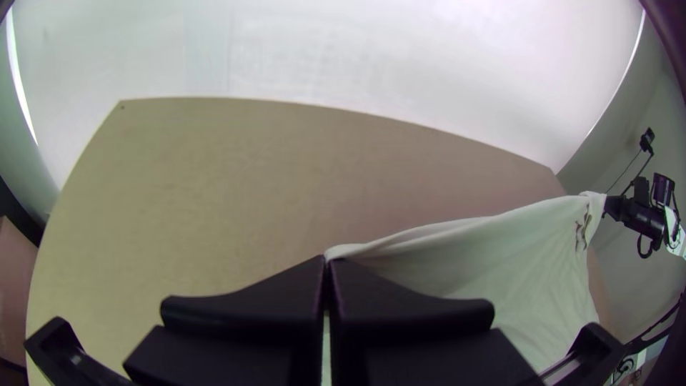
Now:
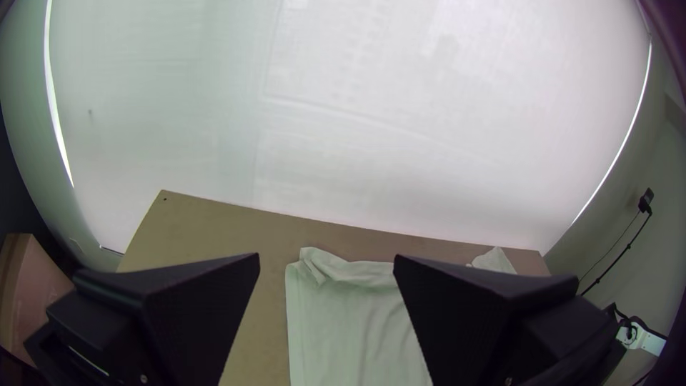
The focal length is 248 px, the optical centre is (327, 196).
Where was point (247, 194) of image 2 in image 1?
[219, 82]
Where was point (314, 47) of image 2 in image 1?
out of view
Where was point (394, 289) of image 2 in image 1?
[416, 178]
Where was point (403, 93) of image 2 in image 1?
out of view
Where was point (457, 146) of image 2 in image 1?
[464, 20]
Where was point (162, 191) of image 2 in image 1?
[121, 101]
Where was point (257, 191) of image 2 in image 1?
[231, 76]
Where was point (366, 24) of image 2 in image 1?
out of view
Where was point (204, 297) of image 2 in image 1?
on the gripper
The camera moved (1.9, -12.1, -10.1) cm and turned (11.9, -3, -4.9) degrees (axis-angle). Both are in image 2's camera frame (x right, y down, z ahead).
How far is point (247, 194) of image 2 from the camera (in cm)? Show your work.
Match in image 1: (219, 82)
Lens distortion: too large to triangulate
Depth ≈ 49.1 cm
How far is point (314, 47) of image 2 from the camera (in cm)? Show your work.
Match in image 1: out of view, so can't triangulate
Depth ≈ 32.2 cm
